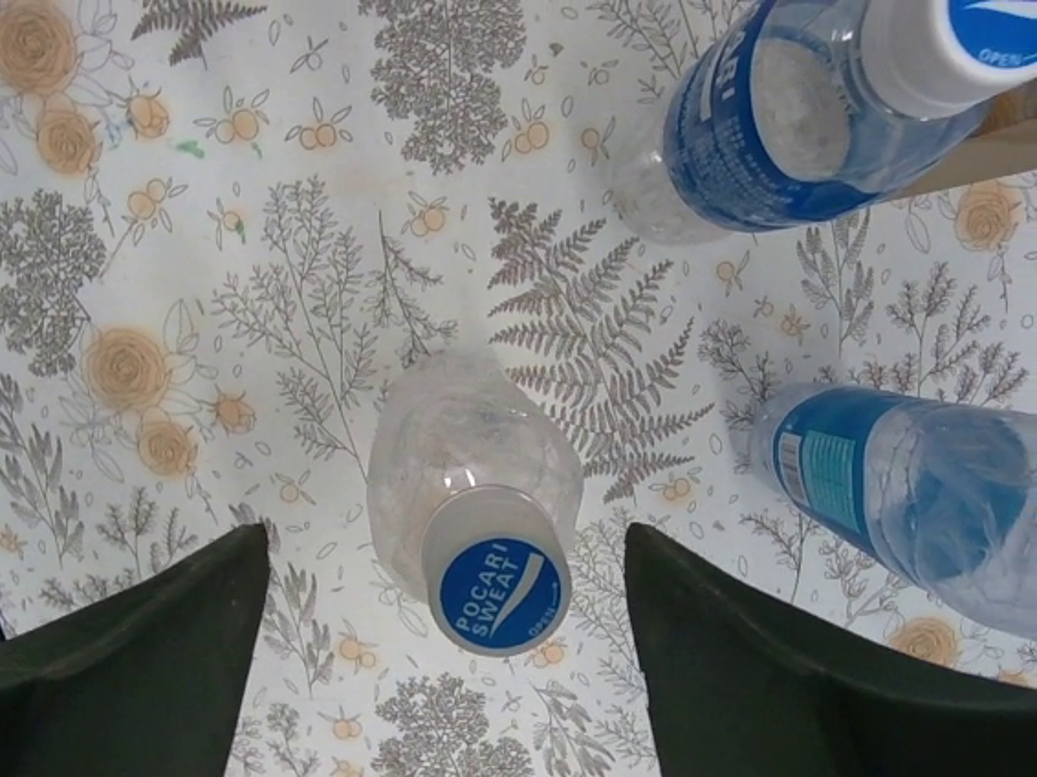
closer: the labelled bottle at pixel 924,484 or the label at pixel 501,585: The label
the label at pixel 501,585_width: 1in
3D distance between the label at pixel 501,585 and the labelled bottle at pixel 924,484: 6in
